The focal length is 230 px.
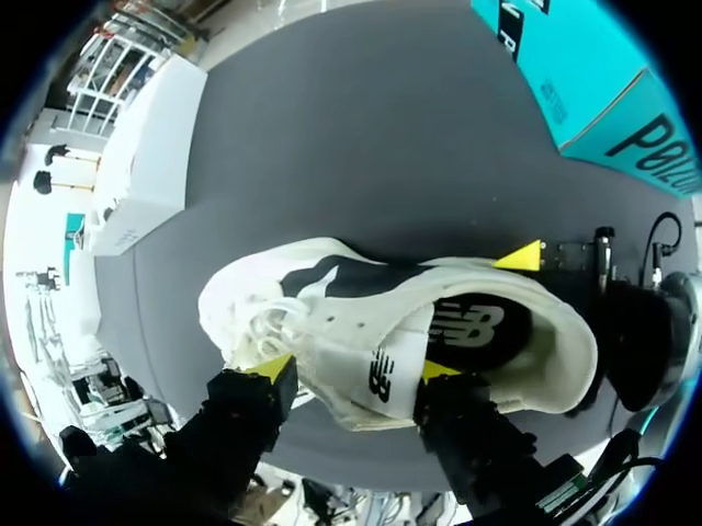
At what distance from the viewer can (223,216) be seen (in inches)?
9.12

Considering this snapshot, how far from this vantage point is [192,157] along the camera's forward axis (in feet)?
0.82

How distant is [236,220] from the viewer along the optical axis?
226mm

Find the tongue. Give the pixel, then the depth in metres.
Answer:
[373,367], 0.090 metres

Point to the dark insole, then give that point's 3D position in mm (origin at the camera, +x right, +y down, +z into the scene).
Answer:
(483, 330), at (87, 41, 132)

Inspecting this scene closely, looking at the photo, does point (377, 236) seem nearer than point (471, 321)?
No

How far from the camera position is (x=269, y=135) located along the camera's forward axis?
0.693ft

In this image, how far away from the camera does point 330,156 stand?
7.61 inches

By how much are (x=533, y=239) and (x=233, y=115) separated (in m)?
0.37

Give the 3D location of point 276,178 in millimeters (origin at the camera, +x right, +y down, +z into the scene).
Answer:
(-74, -91, 209)

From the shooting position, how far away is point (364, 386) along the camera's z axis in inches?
3.64

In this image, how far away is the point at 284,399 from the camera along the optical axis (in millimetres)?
87

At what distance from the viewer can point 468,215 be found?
16.4 centimetres

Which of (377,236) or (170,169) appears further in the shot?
(170,169)

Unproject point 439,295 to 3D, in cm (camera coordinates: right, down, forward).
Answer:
(3.7, 1.1, 9.3)

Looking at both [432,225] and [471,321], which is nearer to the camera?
[471,321]

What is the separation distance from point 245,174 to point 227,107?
5.31 inches

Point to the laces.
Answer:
[264,330]

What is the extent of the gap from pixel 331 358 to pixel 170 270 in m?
0.32

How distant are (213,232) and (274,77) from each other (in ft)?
0.71
